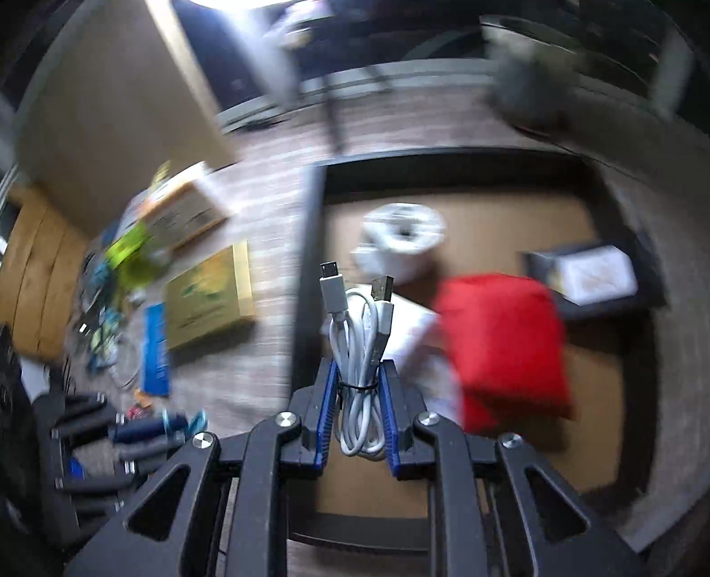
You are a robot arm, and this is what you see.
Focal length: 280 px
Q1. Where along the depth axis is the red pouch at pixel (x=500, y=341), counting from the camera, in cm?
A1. 16.4 centimeters.

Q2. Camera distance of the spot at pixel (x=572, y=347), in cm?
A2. 18.4 centimeters.

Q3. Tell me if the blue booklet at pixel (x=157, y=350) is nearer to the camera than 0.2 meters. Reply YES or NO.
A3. NO.

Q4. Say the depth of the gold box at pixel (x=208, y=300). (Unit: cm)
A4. 25.9 centimeters.

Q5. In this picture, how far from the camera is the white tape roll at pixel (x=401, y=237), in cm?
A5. 21.0 centimeters.

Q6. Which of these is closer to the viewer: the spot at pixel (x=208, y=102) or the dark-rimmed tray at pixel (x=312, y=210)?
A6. The dark-rimmed tray at pixel (x=312, y=210).

